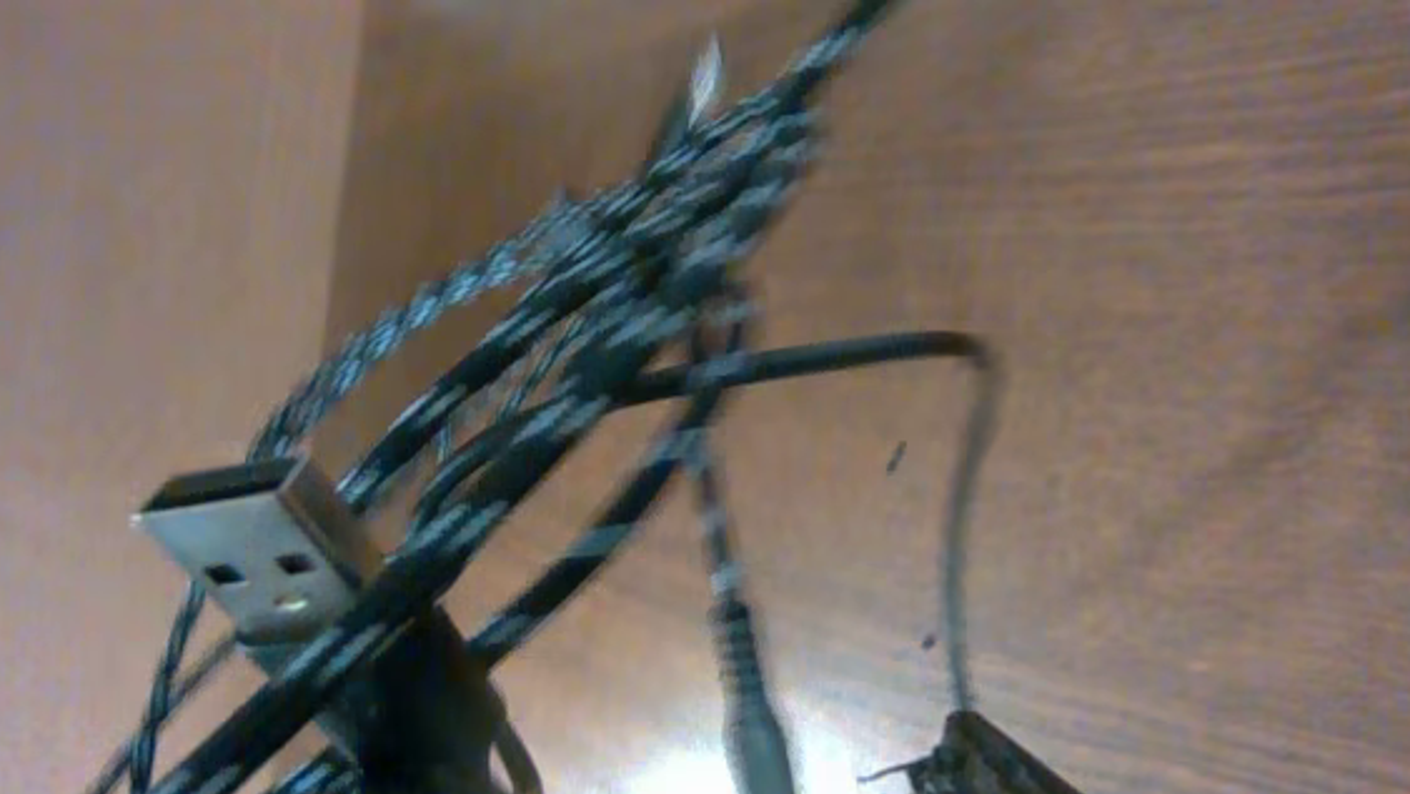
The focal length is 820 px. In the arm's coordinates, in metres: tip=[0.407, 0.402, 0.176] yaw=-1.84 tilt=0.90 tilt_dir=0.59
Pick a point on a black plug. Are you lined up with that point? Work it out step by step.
Black plug: pixel (757, 740)
Spot straight below the gripper: (1174, 627)
Gap right in the picture ≈ -0.153 m
Gap up in the picture ≈ -0.056 m
Picture right, in the arm's axes = (cos(yaw), sin(yaw)) = (cos(-1.84), sin(-1.84)) = (-0.266, -0.964)
Picture up, in the arm's axes = (-sin(yaw), cos(yaw)) = (0.964, -0.266)
Move = gap right × picture right + gap up × picture up = -0.153 × (-0.266, -0.964) + (-0.056) × (0.964, -0.266) = (-0.013, 0.162) m
Goal = tip + move = (0.407, 0.402) + (-0.013, 0.162) = (0.394, 0.564) m
Length of the move = √((-0.013)² + 0.162²) = 0.163 m
Lined up (within 0.02 m)? 0.163 ≥ 0.02, so no
